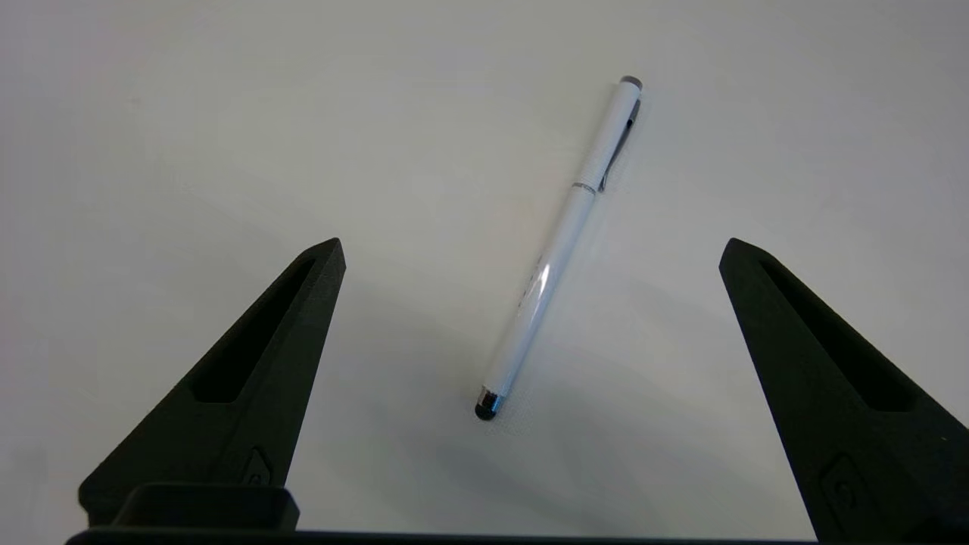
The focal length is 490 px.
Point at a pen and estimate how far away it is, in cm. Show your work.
Position in the image: (556, 242)
Opposite edges: (482, 418), (636, 79)
Apparent span = √((636 − 482)² + (418 − 79)²) = 372 px
Physical span ≈ 15.4 cm
Distance = focal length × physical span ÷ apparent span = 490 × 15.4 ÷ 372 = 20.3 cm
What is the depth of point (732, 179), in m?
0.197
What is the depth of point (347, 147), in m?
0.218
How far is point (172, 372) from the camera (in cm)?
20.5
